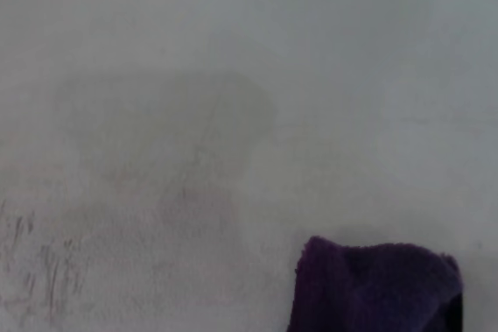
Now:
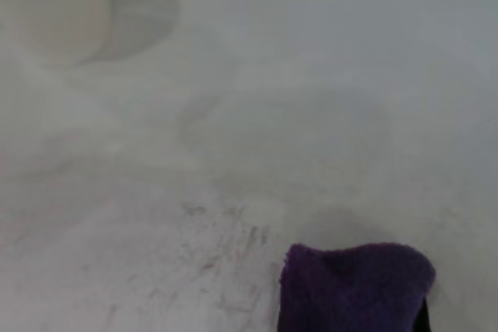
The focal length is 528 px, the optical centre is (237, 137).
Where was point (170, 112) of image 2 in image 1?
out of view
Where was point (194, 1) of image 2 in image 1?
out of view
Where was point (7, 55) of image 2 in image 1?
out of view
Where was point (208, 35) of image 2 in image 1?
out of view
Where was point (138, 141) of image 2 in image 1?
out of view
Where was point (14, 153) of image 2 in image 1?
out of view
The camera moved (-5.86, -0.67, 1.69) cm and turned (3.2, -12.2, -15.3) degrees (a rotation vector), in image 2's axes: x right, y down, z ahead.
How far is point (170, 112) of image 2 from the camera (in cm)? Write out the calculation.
In image 1: out of view, so can't triangulate
Depth ≈ 27.4 cm
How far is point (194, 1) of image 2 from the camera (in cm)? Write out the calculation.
In image 1: out of view, so can't triangulate
Depth ≈ 31.6 cm
